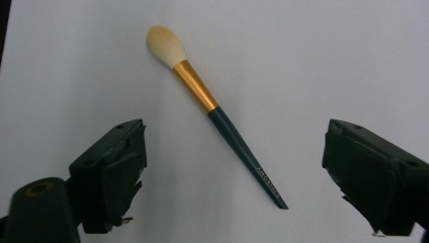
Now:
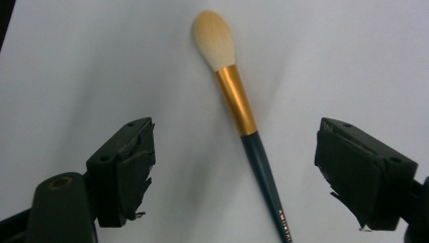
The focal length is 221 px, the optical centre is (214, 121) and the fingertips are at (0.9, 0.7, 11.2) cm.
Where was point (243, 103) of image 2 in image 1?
[202, 89]
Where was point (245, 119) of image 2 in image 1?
[206, 100]
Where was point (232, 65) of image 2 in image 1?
[184, 60]
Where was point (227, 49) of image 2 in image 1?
[176, 48]
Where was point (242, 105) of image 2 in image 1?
[201, 90]
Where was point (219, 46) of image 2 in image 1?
[169, 47]
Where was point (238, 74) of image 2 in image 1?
[191, 67]
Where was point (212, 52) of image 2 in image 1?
[165, 53]
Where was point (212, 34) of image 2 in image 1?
[162, 41]
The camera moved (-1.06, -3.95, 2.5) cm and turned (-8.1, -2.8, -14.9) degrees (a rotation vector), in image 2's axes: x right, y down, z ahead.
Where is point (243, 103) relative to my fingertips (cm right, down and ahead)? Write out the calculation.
In image 1: (202, 89)
Lens distortion: small
Without the rotation = (202, 89) rotated by (8.1, 2.8, 14.9) degrees = (226, 56)
Disparity in y = 56 − 103 = -47 px
Pixels from centre = 56 − 121 = -65 px
Depth = (focal length × move down − pixels from centre × move ahead) / disparity = (221 × (-3.95) − (-65) × 2.5) / (-47) = (-872.95 − (-162.5)) / (-47) = -710.45 / (-47) = 15.1 cm
Right of the camera = (x − centre x) × depth / focal length = (243 − 214) × 15.1 / 221 = 2.0 cm
Down from the camera = (y − centre y) × depth / focal length = (103 − 121) × 15.1 / 221 = -1.2 cm
Offset = (right, down, depth) − fingertips = (2.0, -1.2, 15.1) − (0.9, 0.7, 11.2) = (1.1, -1.9, 3.9) cm
Between the fingers? no
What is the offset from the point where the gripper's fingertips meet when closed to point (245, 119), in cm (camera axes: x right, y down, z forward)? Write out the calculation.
In image 1: (206, 100)
Lens distortion: small
Without the rotation = (206, 100) rotated by (8.1, 2.8, 14.9) degrees = (227, 68)
Disparity in y = 68 − 119 = -51 px
Pixels from centre = 68 − 121 = -53 px
Depth = (focal length × move down − pixels from centre × move ahead) / disparity = (221 × (-3.95) − (-53) × 2.5) / (-51) = (-872.95 − (-132.5)) / (-51) = -740.45 / (-51) = 14.5 cm
Right of the camera = (x − centre x) × depth / focal length = (245 − 214) × 14.5 / 221 = 2.0 cm
Down from the camera = (y − centre y) × depth / focal length = (119 − 121) × 14.5 / 221 = -0.1 cm
Offset = (right, down, depth) − fingertips = (2.0, -0.1, 14.5) − (0.9, 0.7, 11.2) = (1.1, -0.8, 3.3) cm
Between the fingers? no
